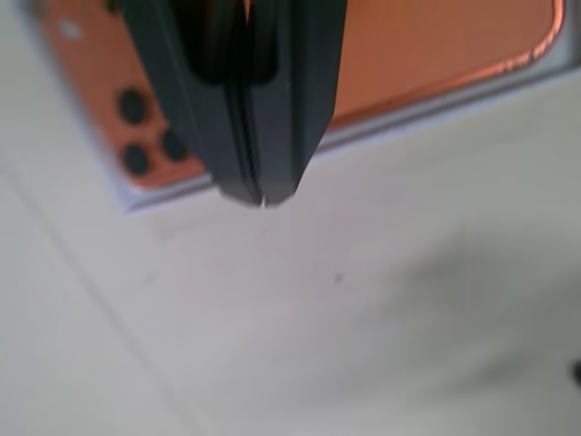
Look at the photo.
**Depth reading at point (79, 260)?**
21.8 cm

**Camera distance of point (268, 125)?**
6.4 cm

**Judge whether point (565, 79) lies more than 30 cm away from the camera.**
Nope

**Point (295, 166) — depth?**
7.3 cm

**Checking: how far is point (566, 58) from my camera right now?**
12.3 cm

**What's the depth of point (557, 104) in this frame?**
13.0 cm

